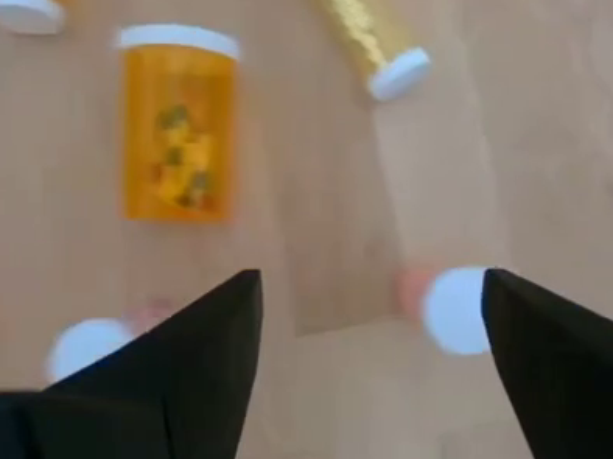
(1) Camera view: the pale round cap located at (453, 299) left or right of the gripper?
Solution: right
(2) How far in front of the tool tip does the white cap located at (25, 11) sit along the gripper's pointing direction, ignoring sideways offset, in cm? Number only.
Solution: 11.2
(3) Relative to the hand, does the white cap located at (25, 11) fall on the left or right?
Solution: left
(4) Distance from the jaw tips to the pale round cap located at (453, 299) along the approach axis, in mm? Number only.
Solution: 34
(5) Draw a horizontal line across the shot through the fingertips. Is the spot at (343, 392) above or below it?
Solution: below
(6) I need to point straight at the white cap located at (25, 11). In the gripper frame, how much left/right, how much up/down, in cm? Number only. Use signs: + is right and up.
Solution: [-12.6, 5.7]
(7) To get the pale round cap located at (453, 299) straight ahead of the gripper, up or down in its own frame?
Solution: down
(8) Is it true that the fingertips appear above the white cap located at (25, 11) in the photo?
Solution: no
